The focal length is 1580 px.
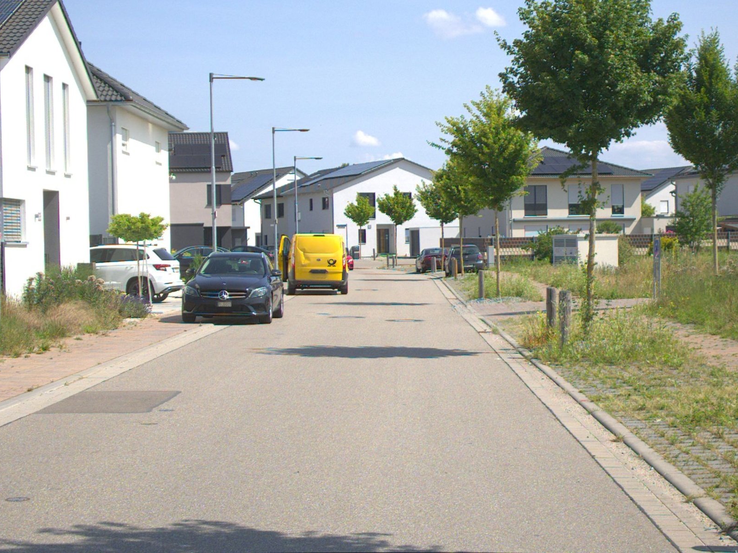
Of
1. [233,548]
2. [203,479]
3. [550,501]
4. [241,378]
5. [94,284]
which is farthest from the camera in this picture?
[94,284]

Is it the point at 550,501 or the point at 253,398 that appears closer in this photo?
the point at 550,501

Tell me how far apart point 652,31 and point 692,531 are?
14.5 metres

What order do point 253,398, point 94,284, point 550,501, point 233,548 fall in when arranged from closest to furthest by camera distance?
point 233,548, point 550,501, point 253,398, point 94,284

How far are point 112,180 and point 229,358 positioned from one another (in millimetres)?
27321

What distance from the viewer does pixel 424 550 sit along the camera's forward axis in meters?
8.04

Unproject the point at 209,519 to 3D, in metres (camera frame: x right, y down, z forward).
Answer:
(-0.90, 1.36, 8.96)

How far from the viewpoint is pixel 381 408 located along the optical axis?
593 inches

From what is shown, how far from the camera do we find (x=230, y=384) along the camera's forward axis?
696 inches

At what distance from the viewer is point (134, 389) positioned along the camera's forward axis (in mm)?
17048

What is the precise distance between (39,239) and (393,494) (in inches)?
1048

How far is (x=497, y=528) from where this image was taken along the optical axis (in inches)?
338

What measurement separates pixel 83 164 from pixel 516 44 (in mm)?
19812

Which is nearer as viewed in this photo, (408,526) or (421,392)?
(408,526)

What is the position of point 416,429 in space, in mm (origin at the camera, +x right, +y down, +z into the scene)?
(398, 1279, 13333)

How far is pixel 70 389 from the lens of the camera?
55.8 feet

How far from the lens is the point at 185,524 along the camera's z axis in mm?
8811

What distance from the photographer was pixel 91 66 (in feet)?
134

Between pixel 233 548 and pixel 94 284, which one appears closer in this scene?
pixel 233 548

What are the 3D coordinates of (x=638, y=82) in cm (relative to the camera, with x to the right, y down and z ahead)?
(368, -263, 2152)

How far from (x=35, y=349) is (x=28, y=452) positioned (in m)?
10.7

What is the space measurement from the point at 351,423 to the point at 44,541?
5.73 m

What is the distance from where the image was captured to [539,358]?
21.2m
